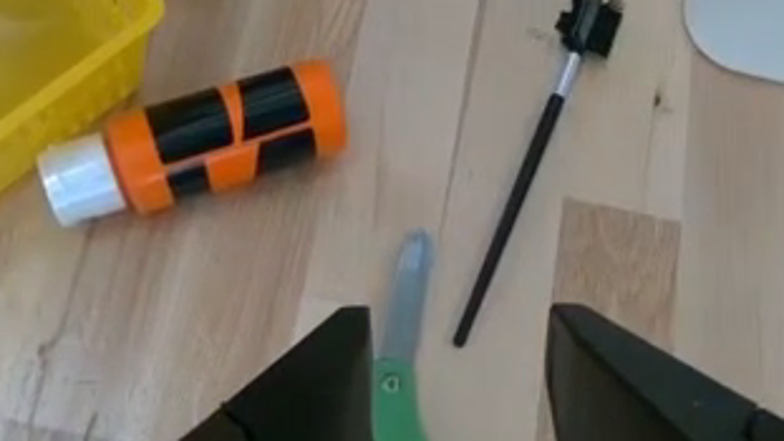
Horizontal direction for moving the dark-handled brush at (588,23) to the white cap at (74,162)? (left/right)
Options: right | left
left
To reach the dark-handled brush at (588,23), does the green scissors at (399,432) need to go left or right, judging by the image?
Options: right | left
right
Is the gripper opening of 10 mm too narrow to fit around the orange bottle at (185,147)?
Options: Yes | No
Yes
For the orange bottle at (185,147), the stationary target, which direction must the green scissors at (399,432) be moved horizontally in the image?
Options: left | right
left
Which way, up or down in the image, would the white cap at (74,162) have to slide to end up at the green scissors at (399,432)?
Options: down | up
down
Where is the green scissors at (399,432) vertically in the frame compared to the dark-handled brush at (588,23), up or down?
Options: up | down
down
